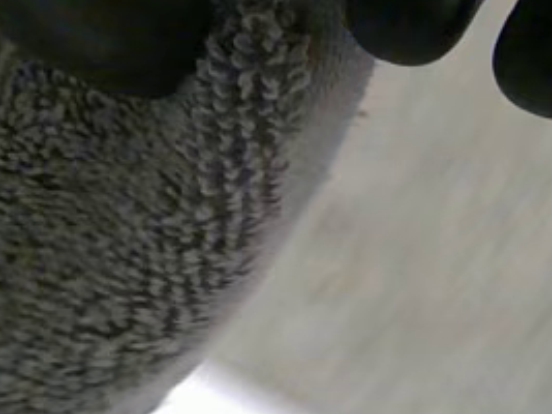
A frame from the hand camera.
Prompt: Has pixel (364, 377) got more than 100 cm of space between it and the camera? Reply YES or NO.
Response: NO

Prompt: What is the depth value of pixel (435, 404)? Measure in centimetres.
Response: 69.8 cm

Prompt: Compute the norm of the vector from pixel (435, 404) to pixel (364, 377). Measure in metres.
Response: 0.063 m

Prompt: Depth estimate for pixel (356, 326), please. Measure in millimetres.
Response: 692 mm

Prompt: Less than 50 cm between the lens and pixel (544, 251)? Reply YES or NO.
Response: NO

